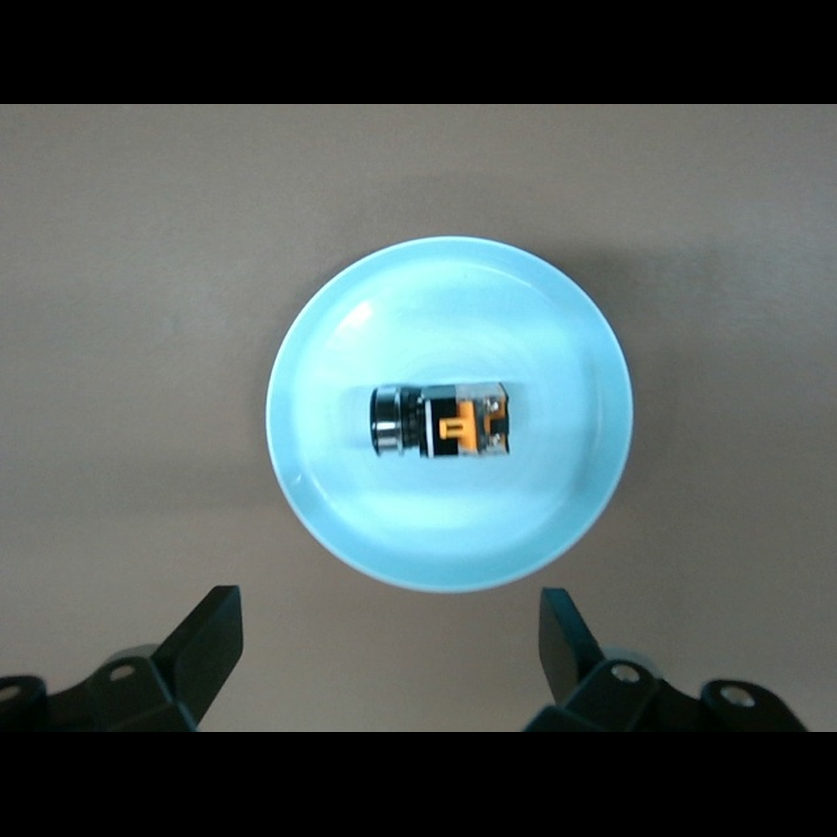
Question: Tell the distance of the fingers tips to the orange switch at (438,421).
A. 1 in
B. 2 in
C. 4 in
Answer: C. 4 in

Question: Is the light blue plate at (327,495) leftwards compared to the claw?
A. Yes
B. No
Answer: A. Yes

